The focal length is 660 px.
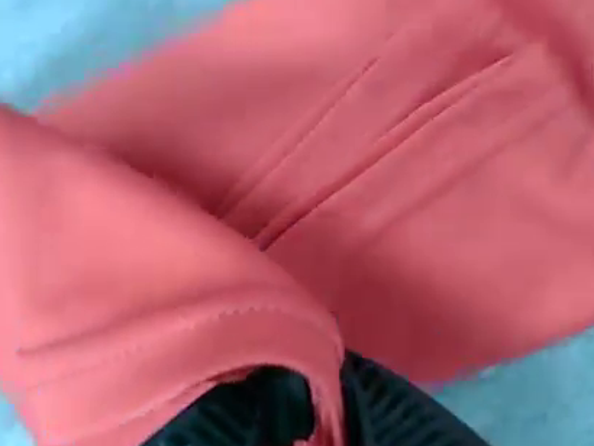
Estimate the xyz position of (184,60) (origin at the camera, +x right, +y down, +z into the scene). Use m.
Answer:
(-0.029, -0.043, 0.179)

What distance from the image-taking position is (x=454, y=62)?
17.7cm

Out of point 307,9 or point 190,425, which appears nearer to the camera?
point 190,425

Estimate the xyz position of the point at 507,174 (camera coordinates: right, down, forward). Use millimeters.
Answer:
(58, -13, 179)

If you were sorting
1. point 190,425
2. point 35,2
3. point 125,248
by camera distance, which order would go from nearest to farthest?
point 190,425 < point 125,248 < point 35,2

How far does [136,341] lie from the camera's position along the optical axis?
0.136 metres

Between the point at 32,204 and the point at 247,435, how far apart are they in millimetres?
78

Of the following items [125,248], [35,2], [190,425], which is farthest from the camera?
[35,2]

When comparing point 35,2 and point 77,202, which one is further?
point 35,2

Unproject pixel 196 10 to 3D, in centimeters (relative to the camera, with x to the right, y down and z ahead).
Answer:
(-2.8, -5.9, 19.2)

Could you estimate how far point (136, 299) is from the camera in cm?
13.9

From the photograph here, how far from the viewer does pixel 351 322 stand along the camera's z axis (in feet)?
0.595

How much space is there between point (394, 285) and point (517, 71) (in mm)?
66

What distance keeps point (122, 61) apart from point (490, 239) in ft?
0.379

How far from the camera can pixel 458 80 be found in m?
0.177

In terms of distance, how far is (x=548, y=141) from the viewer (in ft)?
0.582

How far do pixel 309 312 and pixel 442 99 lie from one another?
0.259 feet

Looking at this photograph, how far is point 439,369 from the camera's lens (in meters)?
0.186

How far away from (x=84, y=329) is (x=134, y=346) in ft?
0.043

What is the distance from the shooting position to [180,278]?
0.137 m

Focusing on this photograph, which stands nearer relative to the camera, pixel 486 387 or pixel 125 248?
pixel 125 248

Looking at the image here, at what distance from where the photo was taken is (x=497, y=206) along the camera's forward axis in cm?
18.0
